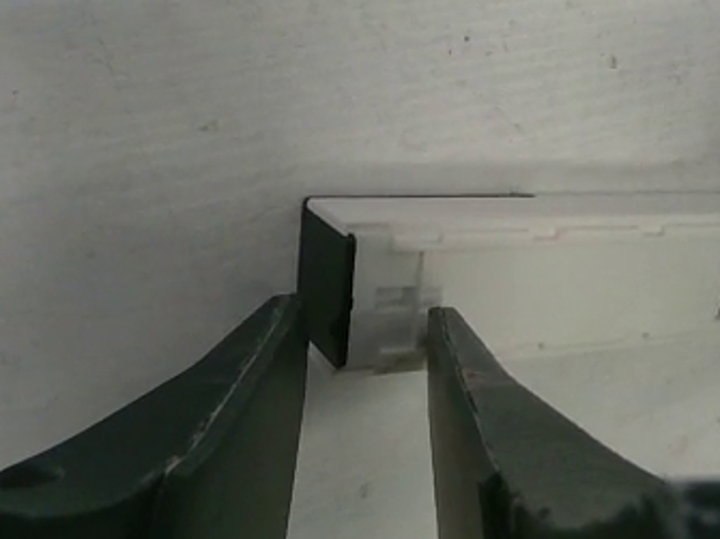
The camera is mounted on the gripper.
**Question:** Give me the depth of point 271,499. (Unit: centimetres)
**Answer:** ~11.6 cm.

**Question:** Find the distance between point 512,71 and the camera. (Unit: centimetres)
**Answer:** ~17.0 cm.

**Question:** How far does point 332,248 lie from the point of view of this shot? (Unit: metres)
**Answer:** ~0.148 m.

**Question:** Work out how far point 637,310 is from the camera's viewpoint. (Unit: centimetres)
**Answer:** ~17.8 cm.

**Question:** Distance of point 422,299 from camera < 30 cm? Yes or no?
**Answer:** Yes.

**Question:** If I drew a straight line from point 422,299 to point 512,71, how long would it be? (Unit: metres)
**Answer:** ~0.053 m.

